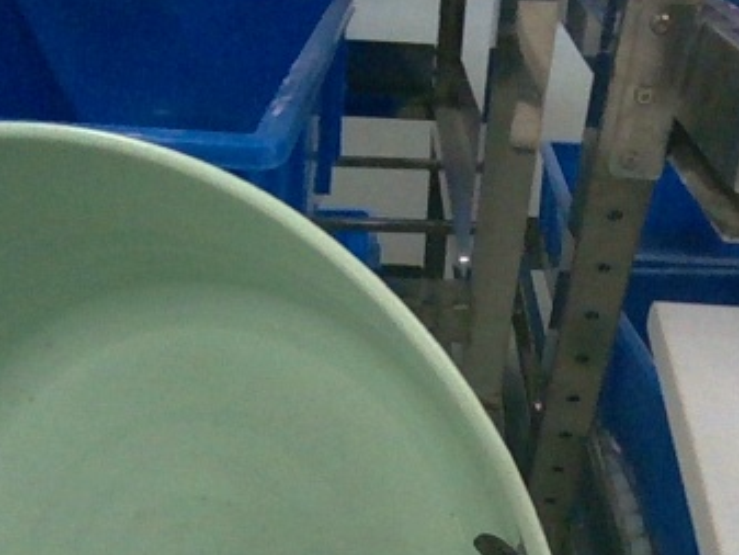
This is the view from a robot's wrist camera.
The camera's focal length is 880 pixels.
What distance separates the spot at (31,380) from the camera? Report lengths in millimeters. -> 129 mm
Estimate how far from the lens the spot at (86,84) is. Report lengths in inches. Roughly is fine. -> 37 in
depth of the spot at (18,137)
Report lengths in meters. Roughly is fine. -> 0.09 m
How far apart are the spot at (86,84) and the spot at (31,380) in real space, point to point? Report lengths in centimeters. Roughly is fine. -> 88 cm
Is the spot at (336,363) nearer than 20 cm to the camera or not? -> yep
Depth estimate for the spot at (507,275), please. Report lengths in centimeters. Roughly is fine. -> 69 cm
